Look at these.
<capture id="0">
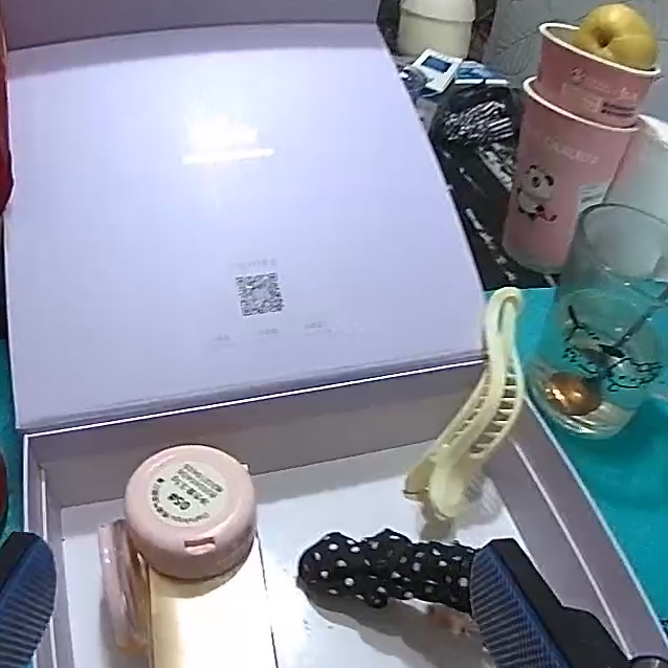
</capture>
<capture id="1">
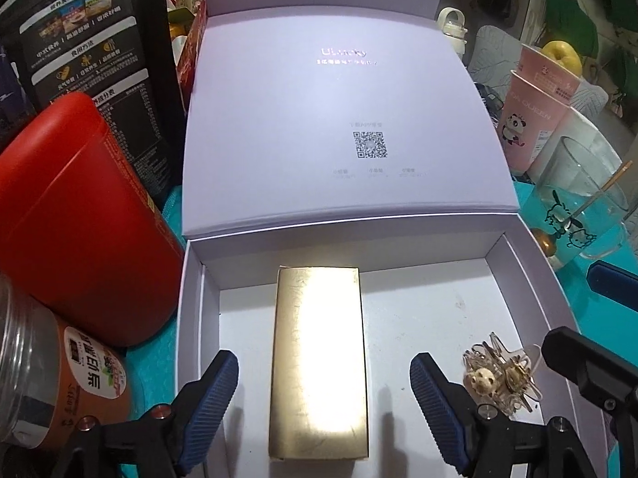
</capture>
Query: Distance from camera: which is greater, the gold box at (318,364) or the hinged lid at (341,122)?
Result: That's the hinged lid.
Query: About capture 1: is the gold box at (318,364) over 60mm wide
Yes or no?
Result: no
